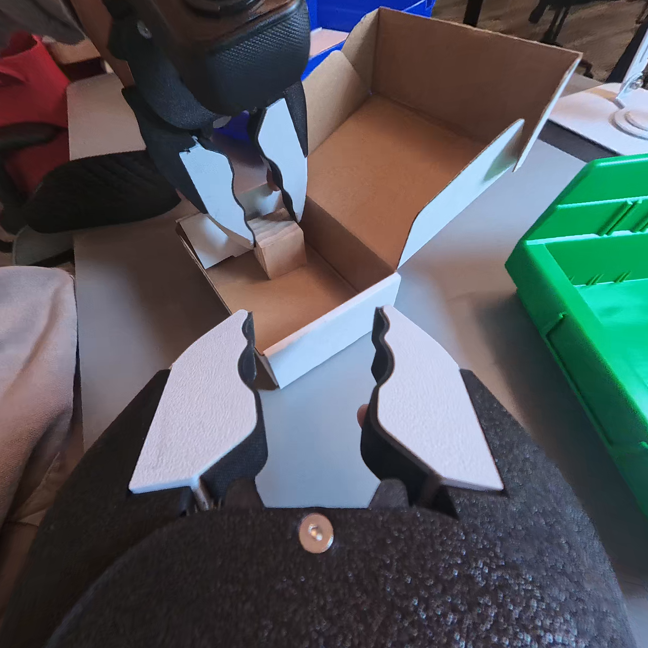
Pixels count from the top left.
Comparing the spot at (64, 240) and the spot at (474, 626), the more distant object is the spot at (64, 240).
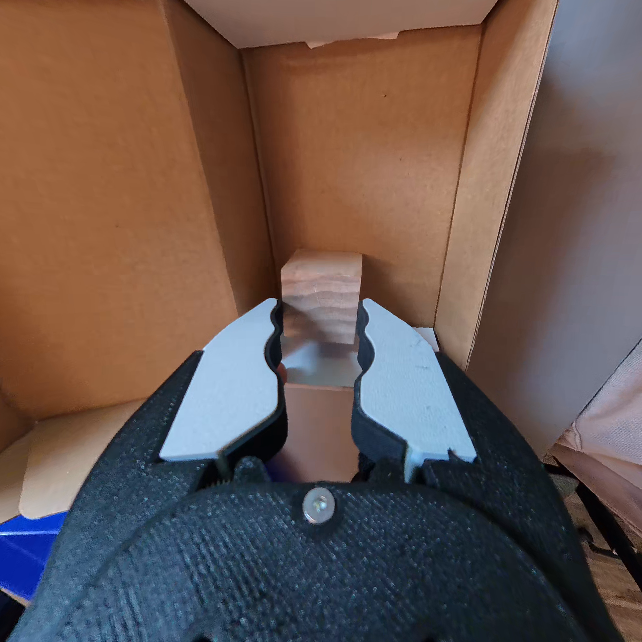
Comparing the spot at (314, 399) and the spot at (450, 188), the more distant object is the spot at (314, 399).
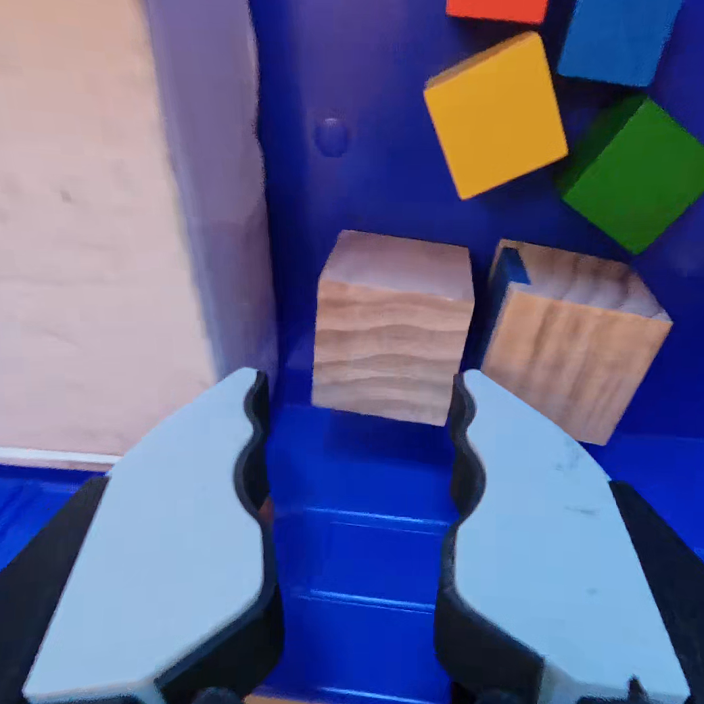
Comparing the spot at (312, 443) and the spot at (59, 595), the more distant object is the spot at (312, 443).
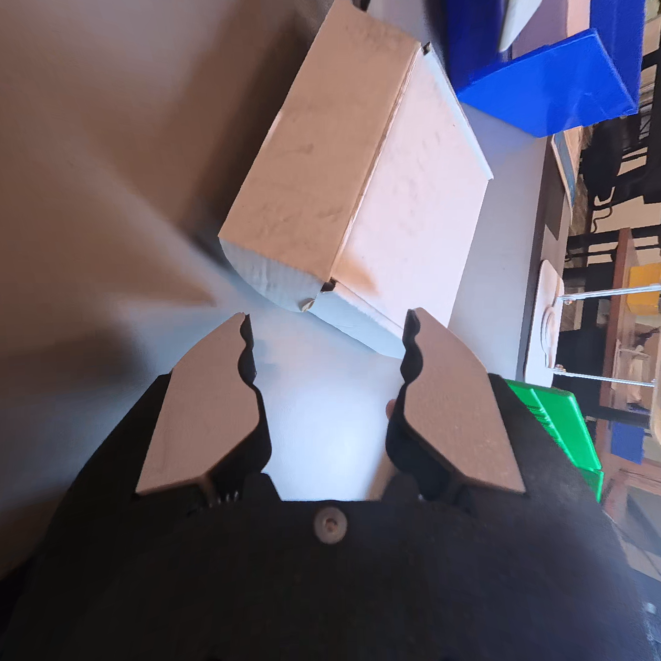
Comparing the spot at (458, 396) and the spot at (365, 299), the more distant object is the spot at (365, 299).
